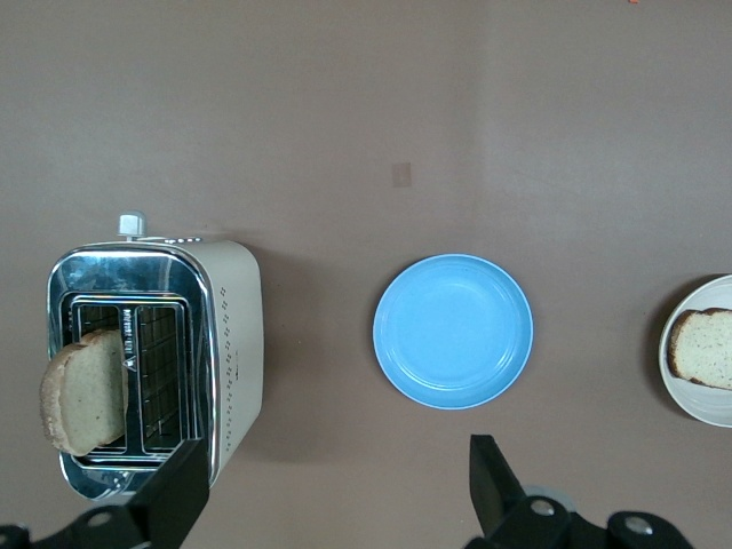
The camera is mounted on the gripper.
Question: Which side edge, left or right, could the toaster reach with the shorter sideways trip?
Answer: Left

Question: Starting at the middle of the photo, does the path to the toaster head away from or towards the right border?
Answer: Away from

